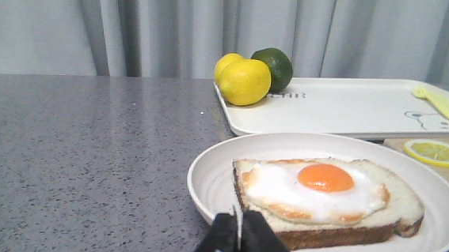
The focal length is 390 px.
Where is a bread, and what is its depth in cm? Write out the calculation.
Position in the image: (401, 217)
Opposite edges: (239, 204), (422, 202)
Span in pixels = √((422 - 239)² + (204 - 202)²) = 183 px
True span ≈ 13.2 cm
Depth = focal length × true span / span in pixels = 390 × 13.2 / 183 = 28.1 cm
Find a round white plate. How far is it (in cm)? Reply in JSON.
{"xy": [436, 231], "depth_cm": 26.7}
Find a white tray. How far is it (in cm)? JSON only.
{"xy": [357, 108], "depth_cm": 56.1}
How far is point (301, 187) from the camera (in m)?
0.281
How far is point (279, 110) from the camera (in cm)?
52.9
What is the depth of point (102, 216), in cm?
28.0
